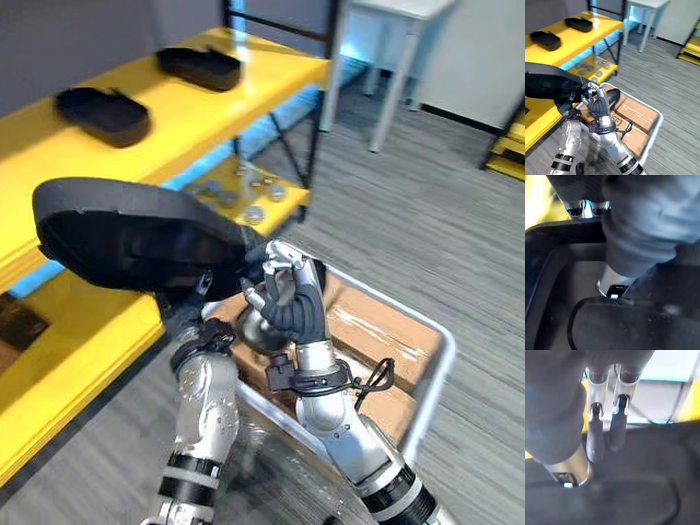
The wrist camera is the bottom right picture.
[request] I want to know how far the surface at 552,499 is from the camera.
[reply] Roughly 8.5 inches
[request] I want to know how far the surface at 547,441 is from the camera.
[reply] Roughly 2.9 inches
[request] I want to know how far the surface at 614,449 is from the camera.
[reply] Roughly 5.6 inches
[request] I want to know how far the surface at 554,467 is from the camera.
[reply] Roughly 3.6 inches
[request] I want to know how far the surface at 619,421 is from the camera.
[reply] Roughly 5.5 inches
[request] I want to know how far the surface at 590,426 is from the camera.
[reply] Roughly 5.0 inches
